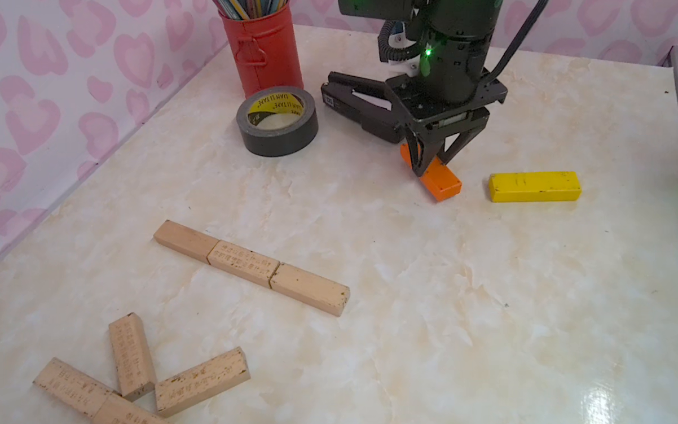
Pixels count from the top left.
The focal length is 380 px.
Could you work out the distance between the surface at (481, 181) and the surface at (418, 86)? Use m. They're about 0.144 meters apart.
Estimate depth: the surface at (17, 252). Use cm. That's 44.8 centimeters.
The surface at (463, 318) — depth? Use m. Its depth is about 0.334 meters.
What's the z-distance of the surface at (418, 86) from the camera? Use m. Roughly 0.360 meters from the viewpoint.
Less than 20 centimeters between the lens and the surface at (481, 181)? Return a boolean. false
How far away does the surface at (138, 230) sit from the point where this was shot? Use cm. The surface at (138, 230) sits about 45.0 centimeters away.
